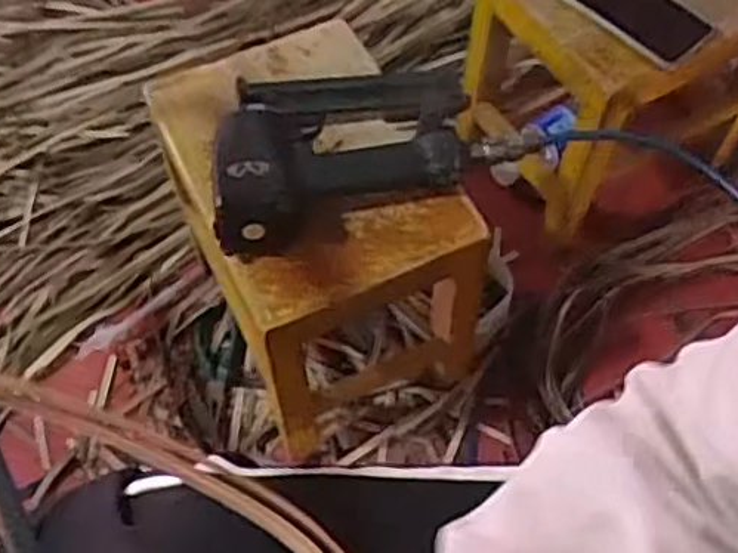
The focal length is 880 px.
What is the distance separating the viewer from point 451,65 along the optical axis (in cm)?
115.9

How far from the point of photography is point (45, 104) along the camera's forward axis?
108.0 centimetres

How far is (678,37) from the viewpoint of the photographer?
3.625 feet

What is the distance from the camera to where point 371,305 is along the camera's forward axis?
2.279 ft

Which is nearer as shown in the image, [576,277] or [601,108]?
[601,108]

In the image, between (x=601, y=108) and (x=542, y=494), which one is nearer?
(x=542, y=494)

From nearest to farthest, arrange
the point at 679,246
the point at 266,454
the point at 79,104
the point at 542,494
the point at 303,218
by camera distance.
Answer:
the point at 542,494
the point at 303,218
the point at 266,454
the point at 679,246
the point at 79,104

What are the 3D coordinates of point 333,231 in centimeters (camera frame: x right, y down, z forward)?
(-2.7, -3.5, 68.8)

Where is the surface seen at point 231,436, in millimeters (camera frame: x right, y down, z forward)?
(-139, 162, 898)

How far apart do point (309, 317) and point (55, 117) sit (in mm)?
568

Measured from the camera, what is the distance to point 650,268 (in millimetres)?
959

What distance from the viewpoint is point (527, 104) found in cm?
109.3

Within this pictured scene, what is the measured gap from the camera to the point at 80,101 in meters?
1.070

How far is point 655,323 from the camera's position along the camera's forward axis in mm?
923

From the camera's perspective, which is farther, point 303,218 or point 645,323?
point 645,323

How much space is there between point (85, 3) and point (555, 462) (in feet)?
3.729

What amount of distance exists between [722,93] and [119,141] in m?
0.670

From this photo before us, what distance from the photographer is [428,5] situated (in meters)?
1.156

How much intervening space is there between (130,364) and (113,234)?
0.160m

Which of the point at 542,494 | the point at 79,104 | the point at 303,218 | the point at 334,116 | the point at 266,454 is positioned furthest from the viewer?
the point at 79,104

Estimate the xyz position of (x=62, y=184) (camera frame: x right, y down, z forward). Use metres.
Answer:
(-0.351, -0.106, 1.027)

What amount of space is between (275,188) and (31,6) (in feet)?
2.547

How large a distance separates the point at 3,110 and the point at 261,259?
22.15 inches
